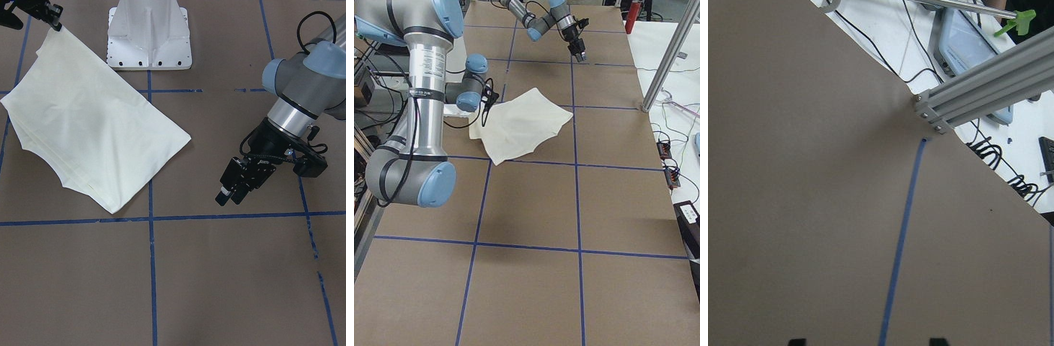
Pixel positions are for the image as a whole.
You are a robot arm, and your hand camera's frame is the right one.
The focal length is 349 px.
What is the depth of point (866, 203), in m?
0.397
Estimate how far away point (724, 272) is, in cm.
27.8
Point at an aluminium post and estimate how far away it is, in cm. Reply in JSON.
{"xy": [994, 84], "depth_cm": 42.4}
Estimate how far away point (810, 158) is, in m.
0.363
